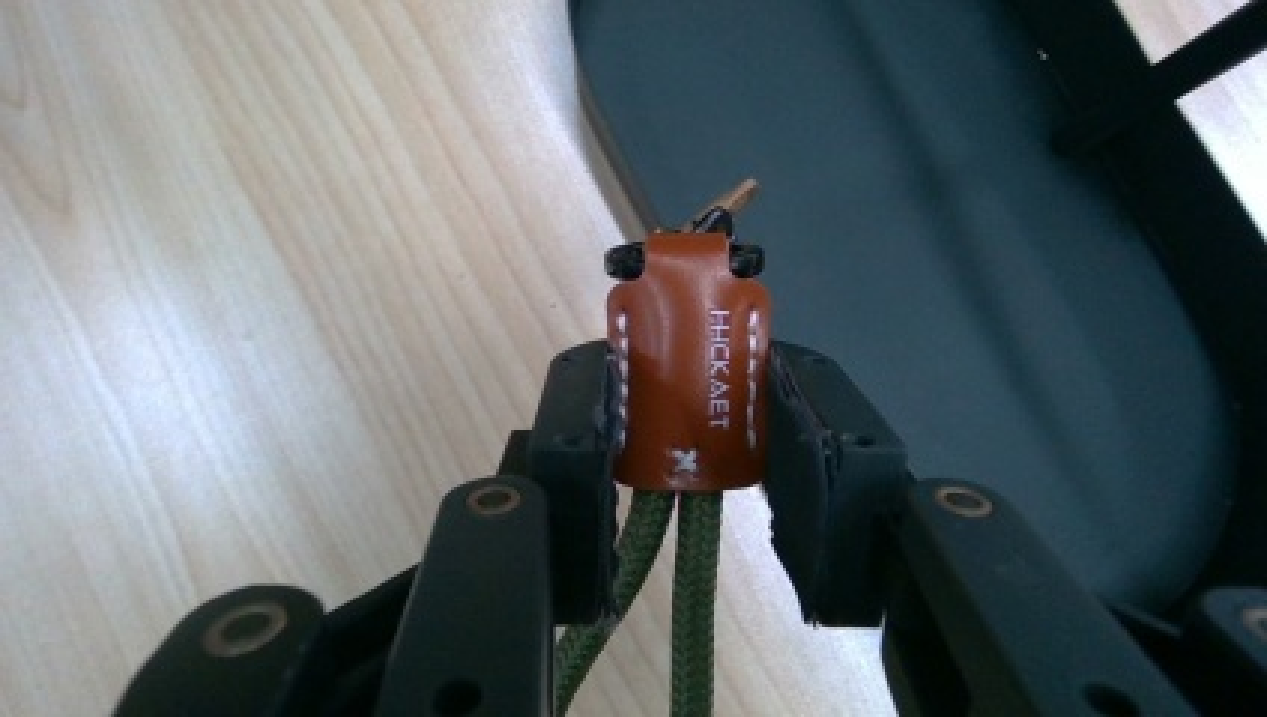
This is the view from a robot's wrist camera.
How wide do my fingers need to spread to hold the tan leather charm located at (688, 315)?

About 2.1 cm.

